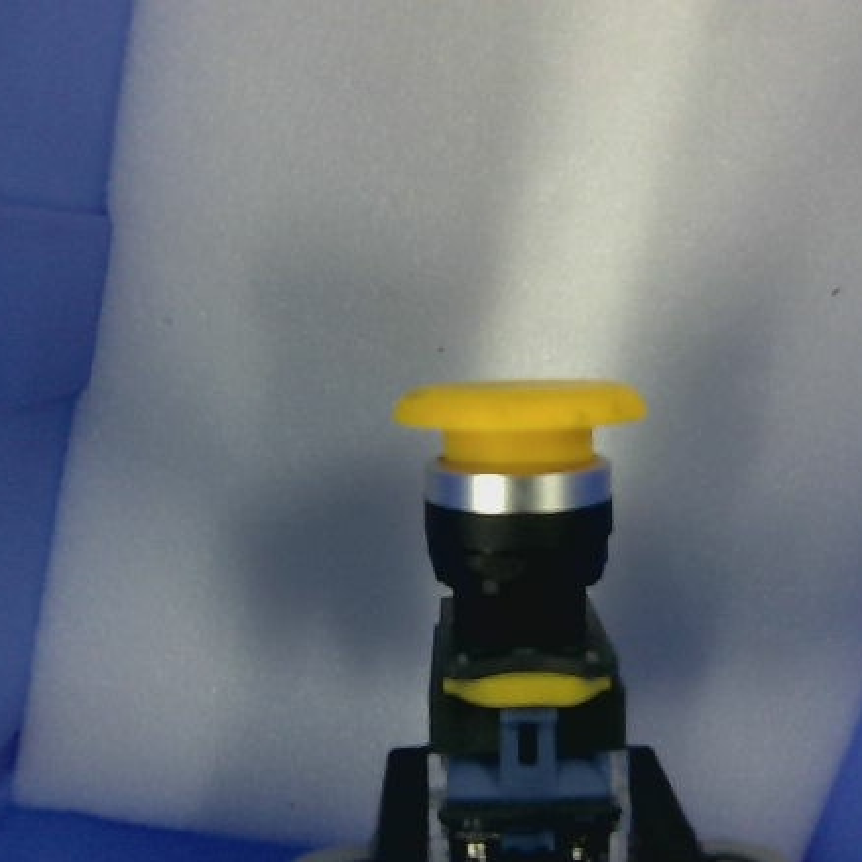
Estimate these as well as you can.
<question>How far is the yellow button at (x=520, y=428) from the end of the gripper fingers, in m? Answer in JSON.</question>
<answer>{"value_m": 0.07}</answer>
